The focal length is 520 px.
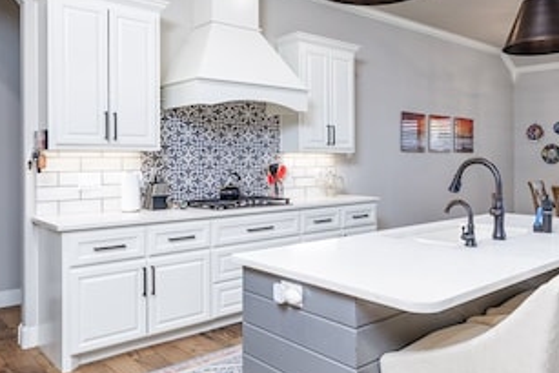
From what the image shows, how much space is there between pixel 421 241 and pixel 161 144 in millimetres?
2386

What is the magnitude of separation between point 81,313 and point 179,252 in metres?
0.70

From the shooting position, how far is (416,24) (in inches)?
242

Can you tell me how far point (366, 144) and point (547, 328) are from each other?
14.7 feet

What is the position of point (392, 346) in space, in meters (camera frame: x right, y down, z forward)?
(0.39, 0.54, 1.77)

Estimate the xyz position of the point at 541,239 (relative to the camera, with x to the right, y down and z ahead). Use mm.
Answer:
(1275, 254, 2433)

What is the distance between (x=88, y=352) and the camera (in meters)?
3.39

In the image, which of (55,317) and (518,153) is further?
(518,153)

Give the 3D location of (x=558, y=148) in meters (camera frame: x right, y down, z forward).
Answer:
(4.20, -0.58, 7.46)

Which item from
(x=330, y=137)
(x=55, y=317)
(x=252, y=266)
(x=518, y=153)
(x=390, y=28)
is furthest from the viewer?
(x=518, y=153)

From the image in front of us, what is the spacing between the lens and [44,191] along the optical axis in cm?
372

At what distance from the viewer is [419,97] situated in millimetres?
6289

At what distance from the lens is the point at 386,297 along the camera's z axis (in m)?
1.48

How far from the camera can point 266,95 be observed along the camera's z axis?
13.5 feet

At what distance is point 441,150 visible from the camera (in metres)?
6.59

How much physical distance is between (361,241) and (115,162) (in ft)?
7.51

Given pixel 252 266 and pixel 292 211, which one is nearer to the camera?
pixel 252 266

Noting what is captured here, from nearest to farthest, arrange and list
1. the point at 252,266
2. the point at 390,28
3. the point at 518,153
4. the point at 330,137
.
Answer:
the point at 252,266
the point at 330,137
the point at 390,28
the point at 518,153

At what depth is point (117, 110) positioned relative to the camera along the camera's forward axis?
368 centimetres

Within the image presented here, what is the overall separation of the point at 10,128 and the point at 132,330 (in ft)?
8.03

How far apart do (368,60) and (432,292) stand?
15.1 ft

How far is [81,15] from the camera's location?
349 centimetres

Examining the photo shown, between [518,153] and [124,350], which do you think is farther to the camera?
[518,153]
